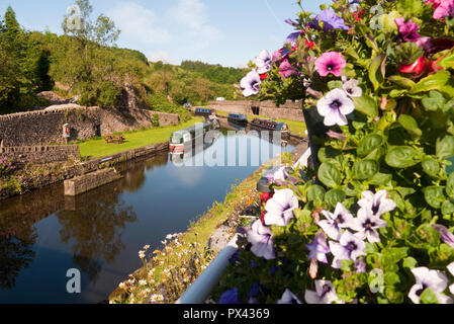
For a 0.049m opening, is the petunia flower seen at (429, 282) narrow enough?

no

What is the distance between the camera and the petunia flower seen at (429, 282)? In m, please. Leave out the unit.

0.513

